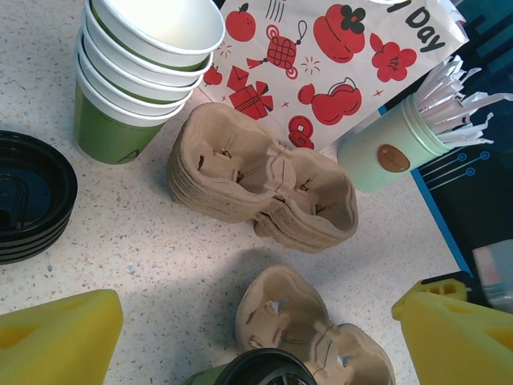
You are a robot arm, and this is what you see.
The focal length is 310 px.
**Question:** Suppose a radar at the camera lens pinged once. Would the echo off the black lid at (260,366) arrive after the echo off the brown pulp cup carrier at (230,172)?
**Answer:** no

**Question:** If you crop this photo a little at a time from the top edge, which of the black lid or the brown pulp cup carrier gets cut off first?
**Answer:** the brown pulp cup carrier

**Question:** Which of the black lid or the brown pulp cup carrier would a ball rolled straight from the camera at constant speed take longer to hit, if aimed at each in turn?
**Answer:** the brown pulp cup carrier

